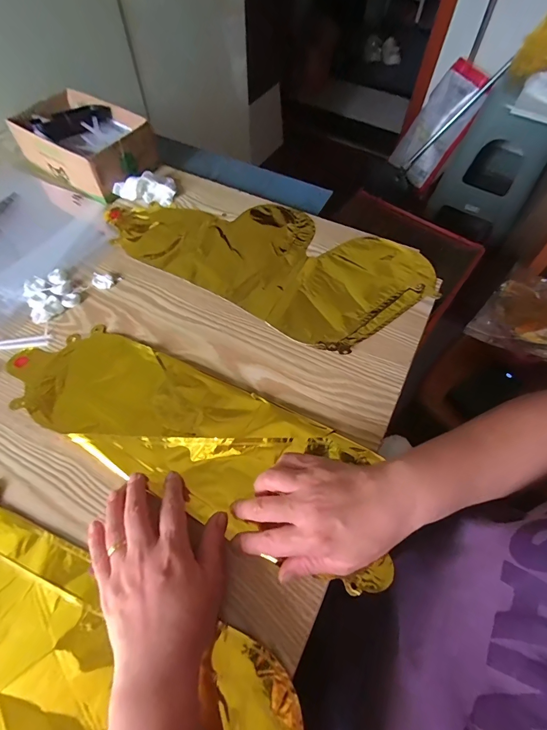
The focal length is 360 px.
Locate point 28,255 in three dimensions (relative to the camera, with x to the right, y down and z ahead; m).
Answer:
(-0.343, -0.153, 0.503)

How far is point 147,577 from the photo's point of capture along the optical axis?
0.861 ft

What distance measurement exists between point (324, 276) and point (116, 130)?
1.386 feet

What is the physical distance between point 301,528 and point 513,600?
0.445 ft

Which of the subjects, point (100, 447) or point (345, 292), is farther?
point (345, 292)

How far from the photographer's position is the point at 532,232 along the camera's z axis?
1.501 metres

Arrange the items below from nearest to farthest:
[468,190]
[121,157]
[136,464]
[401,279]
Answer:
[136,464], [401,279], [121,157], [468,190]

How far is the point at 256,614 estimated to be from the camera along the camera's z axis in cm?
29.4

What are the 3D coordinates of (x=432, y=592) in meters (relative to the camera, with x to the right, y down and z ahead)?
(0.129, 0.184, 0.290)

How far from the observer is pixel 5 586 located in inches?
11.73

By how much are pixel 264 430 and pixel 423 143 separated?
2.092 meters

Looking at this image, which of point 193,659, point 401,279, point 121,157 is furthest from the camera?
point 121,157

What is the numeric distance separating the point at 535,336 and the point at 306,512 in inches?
29.38

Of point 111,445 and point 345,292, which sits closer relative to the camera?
point 111,445

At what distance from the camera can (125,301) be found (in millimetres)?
460

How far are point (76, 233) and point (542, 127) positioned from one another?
5.593 feet

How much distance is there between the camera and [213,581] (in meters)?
0.275

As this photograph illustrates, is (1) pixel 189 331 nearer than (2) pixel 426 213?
Yes

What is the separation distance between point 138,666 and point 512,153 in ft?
6.781

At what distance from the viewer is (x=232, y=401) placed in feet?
1.252

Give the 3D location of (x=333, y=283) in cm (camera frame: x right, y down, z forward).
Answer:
(7.9, -10.8, 47.2)

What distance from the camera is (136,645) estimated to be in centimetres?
23.7

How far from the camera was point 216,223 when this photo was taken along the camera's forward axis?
0.537m
